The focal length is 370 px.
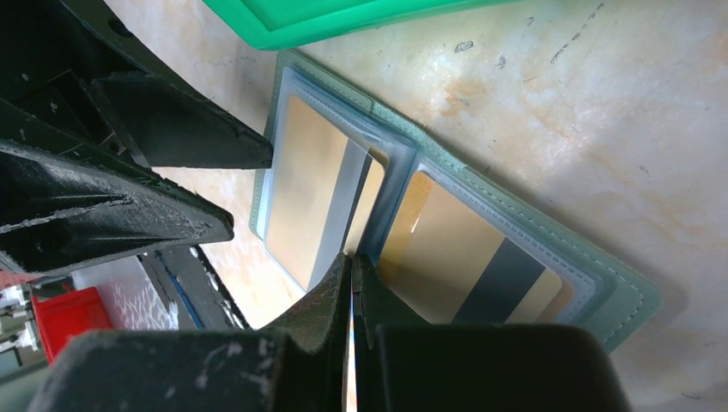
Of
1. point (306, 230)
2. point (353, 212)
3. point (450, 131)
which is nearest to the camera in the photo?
point (450, 131)

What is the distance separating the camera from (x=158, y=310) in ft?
1.248

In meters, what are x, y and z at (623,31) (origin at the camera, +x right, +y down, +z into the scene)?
(0.059, -0.040, 0.084)

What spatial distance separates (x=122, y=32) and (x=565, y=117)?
0.561ft

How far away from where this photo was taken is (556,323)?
101 millimetres

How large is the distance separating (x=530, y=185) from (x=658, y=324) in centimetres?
4.6

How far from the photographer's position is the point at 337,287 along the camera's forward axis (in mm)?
103

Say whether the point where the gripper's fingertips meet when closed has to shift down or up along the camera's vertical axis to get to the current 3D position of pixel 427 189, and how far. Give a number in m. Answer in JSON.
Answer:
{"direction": "up", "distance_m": 0.027}

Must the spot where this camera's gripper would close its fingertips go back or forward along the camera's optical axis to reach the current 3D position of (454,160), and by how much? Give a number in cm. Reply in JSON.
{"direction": "back", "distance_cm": 3.1}

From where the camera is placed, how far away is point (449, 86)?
4.55 inches

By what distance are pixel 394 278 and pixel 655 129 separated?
0.293 feet

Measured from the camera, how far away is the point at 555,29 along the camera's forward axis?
0.093m

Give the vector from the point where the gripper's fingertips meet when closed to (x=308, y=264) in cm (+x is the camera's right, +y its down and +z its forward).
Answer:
(-2.1, 0.5, 2.1)

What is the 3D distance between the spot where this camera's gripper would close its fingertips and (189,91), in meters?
0.099

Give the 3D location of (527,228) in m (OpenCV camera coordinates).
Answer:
(0.045, 0.006, 0.103)

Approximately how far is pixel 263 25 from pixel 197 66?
132 millimetres

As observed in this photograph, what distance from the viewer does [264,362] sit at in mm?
32

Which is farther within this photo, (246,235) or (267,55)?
(246,235)

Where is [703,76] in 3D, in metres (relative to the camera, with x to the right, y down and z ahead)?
(0.071, -0.027, 0.077)

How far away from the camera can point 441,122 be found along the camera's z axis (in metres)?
0.120

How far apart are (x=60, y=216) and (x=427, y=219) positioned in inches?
4.96

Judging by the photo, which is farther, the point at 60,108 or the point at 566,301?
the point at 60,108

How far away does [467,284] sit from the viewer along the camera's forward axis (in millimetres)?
117

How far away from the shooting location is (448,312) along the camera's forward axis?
12.5 centimetres

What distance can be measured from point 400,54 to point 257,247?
14.6 centimetres

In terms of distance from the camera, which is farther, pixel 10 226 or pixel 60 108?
pixel 60 108

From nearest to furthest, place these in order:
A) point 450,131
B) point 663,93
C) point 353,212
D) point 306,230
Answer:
point 663,93 → point 450,131 → point 353,212 → point 306,230
